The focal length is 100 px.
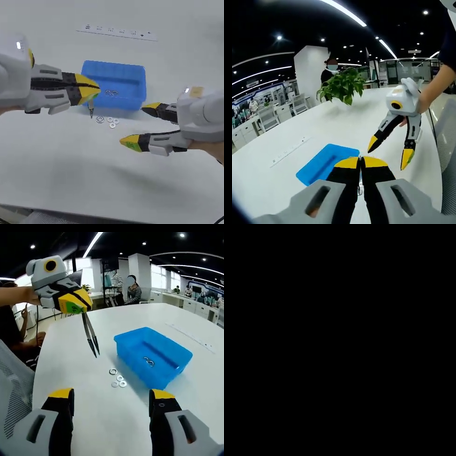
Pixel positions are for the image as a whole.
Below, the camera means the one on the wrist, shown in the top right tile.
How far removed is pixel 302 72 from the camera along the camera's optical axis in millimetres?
3176

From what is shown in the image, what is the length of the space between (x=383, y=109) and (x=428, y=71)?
234.03 inches

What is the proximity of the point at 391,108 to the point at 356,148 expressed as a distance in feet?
0.689

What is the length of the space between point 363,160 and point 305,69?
3.595 m

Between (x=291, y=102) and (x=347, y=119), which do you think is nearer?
(x=347, y=119)

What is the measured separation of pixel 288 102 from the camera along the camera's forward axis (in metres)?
2.634

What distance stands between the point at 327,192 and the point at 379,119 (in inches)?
20.87

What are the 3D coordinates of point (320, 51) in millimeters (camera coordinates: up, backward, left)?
(2272, -3179, 1004)

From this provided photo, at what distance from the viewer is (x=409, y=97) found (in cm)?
17.4

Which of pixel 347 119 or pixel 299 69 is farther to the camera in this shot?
pixel 299 69

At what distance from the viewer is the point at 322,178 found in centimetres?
23.8

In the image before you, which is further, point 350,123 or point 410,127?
point 350,123

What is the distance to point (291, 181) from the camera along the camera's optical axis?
0.230 m

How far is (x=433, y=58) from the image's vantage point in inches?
129.02

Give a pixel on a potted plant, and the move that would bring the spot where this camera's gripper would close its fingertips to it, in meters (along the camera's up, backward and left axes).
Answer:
(341, 86), offset (0.240, -0.562, 0.040)

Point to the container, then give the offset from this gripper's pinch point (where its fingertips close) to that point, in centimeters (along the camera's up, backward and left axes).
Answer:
(326, 163), offset (-11.3, -18.4, 8.8)

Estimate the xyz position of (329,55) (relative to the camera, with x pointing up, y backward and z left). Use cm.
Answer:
(235.3, -366.1, 68.3)

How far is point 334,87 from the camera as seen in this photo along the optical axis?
28.30 inches

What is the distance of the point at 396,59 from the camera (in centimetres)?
449.6
